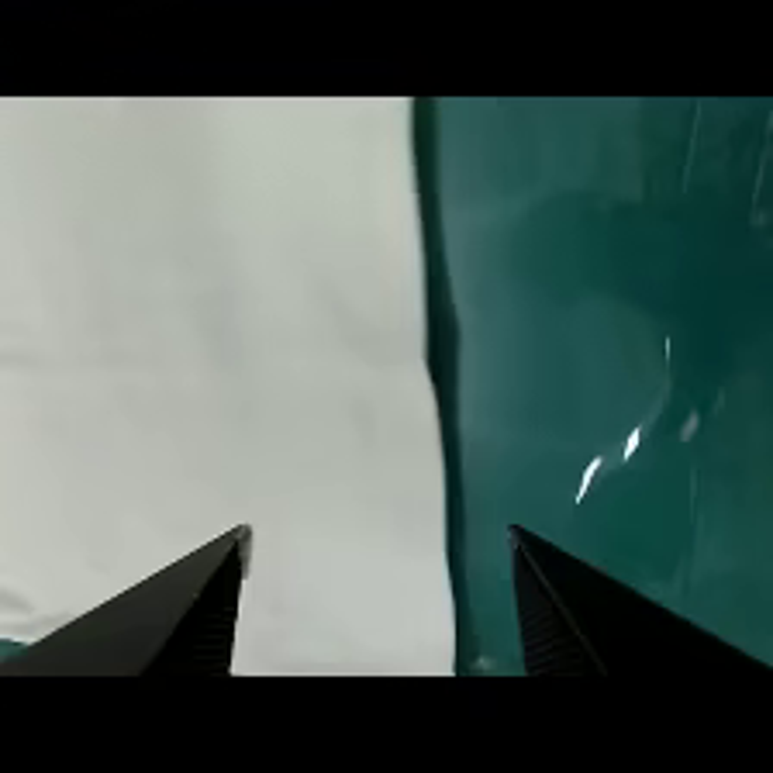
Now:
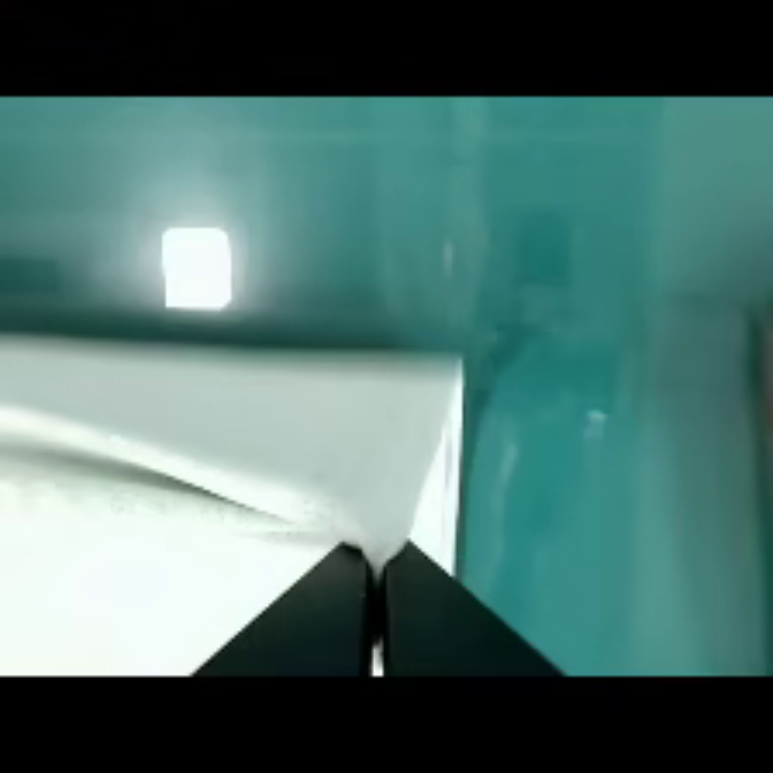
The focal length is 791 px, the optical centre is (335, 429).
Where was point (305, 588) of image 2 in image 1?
on the gripper
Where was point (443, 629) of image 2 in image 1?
on the gripper
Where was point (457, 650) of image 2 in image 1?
on the gripper
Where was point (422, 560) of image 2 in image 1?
on the gripper
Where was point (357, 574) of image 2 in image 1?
on the gripper
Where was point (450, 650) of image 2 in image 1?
on the gripper
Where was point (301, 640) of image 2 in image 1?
on the gripper
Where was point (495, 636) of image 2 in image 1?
on the gripper
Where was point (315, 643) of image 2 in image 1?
on the gripper
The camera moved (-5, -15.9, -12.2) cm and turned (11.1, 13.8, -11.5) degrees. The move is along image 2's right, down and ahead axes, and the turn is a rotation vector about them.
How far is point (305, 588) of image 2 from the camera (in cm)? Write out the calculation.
In image 1: it moves with the camera, so can't triangulate
Depth ≈ 13.4 cm
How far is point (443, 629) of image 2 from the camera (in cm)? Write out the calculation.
In image 1: it moves with the camera, so can't triangulate
Depth ≈ 11.8 cm
